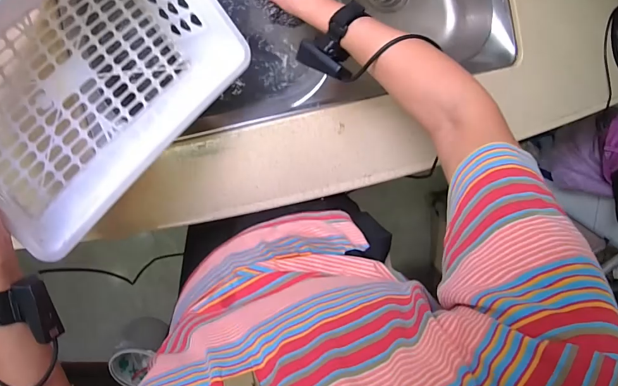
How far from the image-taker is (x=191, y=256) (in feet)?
2.232

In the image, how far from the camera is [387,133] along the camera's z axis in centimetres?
57.5

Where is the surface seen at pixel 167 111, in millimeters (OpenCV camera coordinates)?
(-208, -120, 541)

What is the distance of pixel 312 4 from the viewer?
444mm

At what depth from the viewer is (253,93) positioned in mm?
639

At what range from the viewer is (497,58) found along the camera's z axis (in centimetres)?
58.6

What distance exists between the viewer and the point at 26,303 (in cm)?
28.0

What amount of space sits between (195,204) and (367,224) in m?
0.249

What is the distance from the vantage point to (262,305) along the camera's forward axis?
0.321m

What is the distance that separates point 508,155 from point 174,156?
17.02 inches

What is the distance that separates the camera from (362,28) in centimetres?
41.3

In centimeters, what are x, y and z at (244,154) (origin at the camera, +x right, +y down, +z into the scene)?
(-9.2, -5.4, 54.2)

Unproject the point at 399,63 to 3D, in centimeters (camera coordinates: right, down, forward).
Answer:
(9.6, -12.5, 37.0)

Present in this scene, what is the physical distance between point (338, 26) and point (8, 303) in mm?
460

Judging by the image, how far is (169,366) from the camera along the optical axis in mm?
287

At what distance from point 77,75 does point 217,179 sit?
251 millimetres
